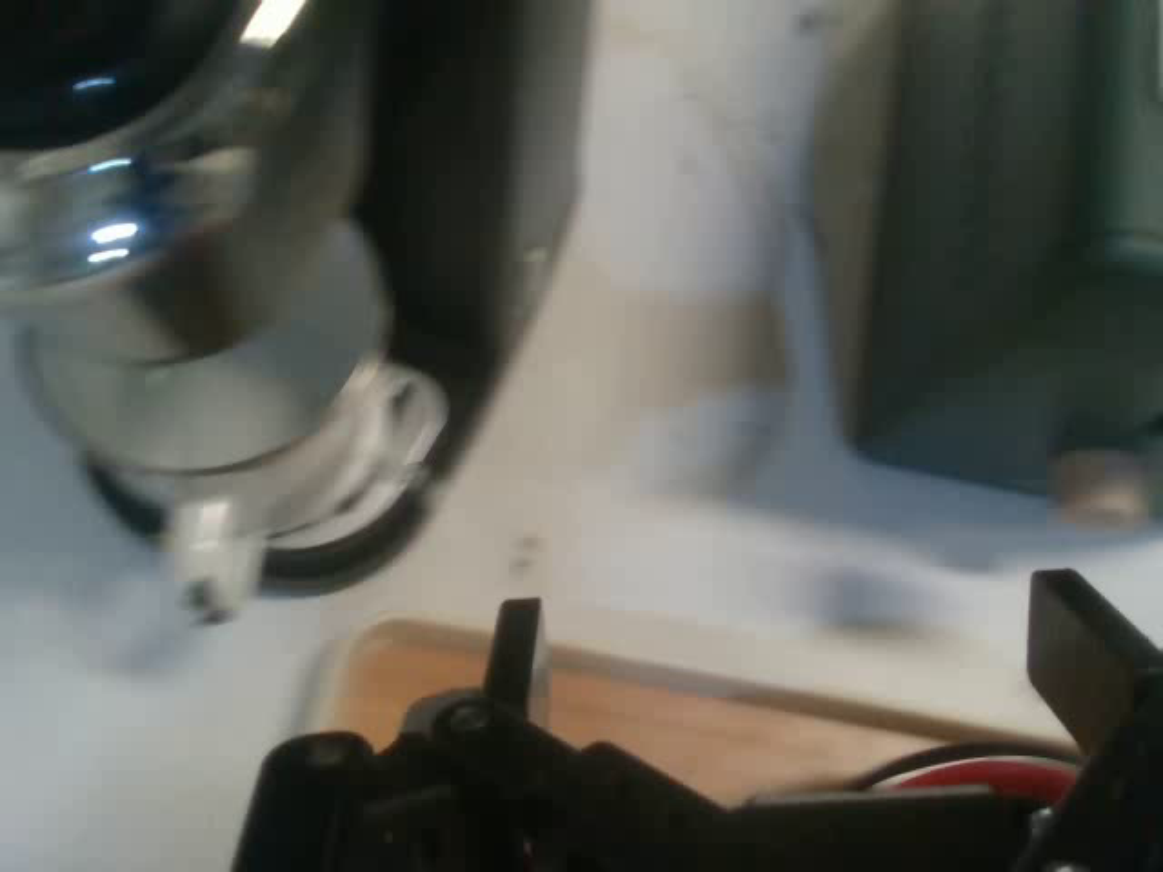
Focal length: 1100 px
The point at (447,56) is 0.150 m above the counter.
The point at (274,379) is 0.109 m above the counter.
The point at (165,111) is 0.205 m above the counter.
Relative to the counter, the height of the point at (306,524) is 0.030 m.
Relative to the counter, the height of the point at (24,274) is 0.193 m.
